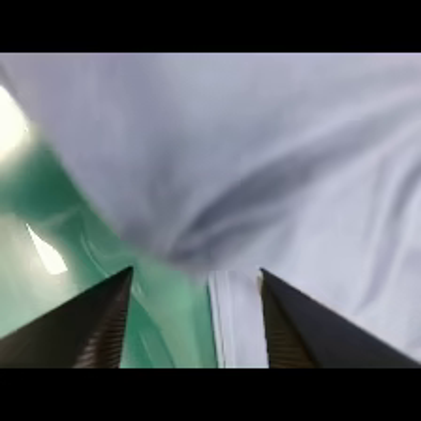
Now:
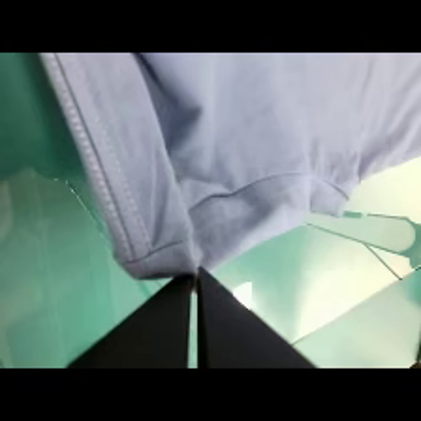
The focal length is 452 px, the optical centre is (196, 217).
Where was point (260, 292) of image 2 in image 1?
out of view
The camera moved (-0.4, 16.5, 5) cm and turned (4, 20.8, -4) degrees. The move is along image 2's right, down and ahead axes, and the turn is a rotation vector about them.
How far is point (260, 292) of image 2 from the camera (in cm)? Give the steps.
Match in image 1: out of view, so can't triangulate
Depth ~ 37.9 cm
